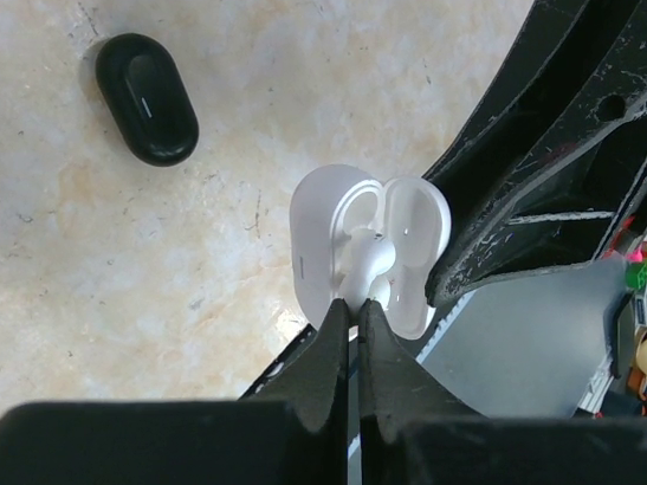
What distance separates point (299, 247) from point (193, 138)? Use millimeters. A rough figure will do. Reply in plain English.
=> My estimate is 144 millimetres.
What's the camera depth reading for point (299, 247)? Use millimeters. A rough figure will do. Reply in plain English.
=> I'd say 163 millimetres.
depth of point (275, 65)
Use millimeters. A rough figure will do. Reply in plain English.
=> I'd estimate 330 millimetres.
